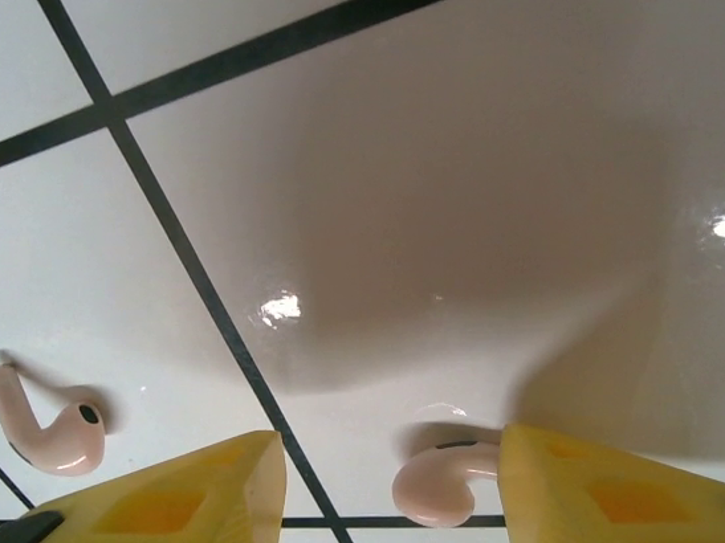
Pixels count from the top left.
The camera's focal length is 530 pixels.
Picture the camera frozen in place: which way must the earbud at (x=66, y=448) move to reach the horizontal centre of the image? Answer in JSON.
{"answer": "right"}
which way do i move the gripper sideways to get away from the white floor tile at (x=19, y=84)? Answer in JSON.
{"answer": "right"}
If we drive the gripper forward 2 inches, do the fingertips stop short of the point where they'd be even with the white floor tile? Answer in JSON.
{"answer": false}
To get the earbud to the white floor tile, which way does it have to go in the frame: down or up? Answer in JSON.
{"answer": "up"}
